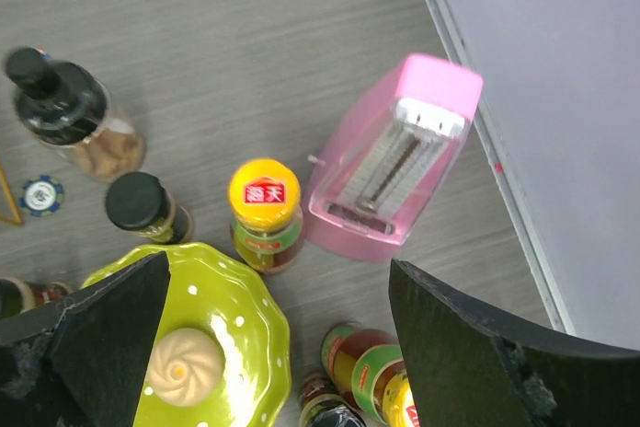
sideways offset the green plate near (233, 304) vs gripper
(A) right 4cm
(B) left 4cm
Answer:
B
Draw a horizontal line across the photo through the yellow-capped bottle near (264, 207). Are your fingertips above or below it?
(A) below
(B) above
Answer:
A
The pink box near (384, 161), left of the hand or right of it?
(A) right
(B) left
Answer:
A
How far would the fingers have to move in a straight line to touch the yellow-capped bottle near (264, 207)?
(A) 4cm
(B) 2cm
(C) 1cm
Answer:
A
